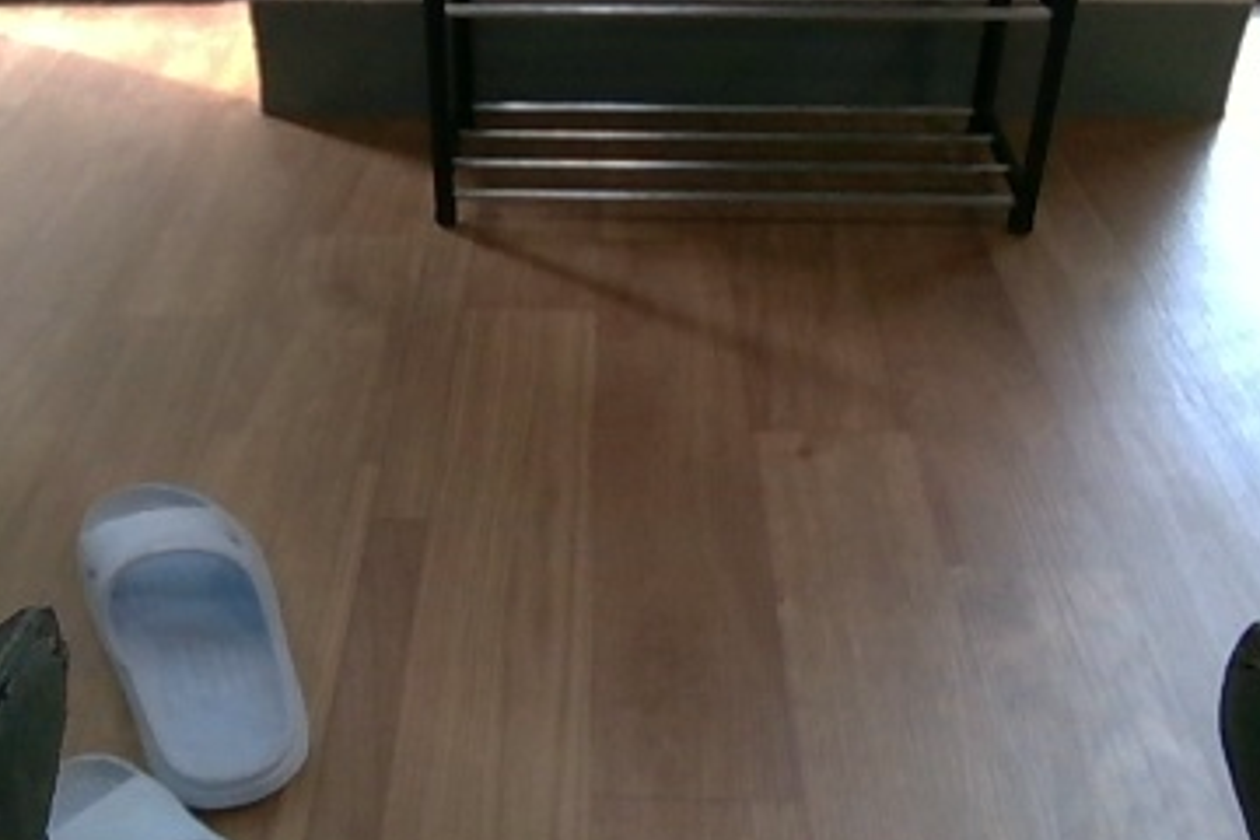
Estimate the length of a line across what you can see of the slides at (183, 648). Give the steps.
Actual span ≈ 9.3 cm
Edge pixels: (116, 671), (282, 616)
Apparent span = √((282 − 116)² + (671 − 616)²) = 175 px
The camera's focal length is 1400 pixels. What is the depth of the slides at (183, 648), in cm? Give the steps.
Depth = focal length × actual span ÷ apparent span = 1400 × 9.3 ÷ 175 = 74.4 cm
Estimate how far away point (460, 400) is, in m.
0.98
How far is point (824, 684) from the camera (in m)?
0.76
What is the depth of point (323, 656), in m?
0.78
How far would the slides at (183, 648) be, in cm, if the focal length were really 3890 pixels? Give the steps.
Depth = focal length × actual span ÷ apparent span = 3890 × 9.3 ÷ 175 = 206.7 cm
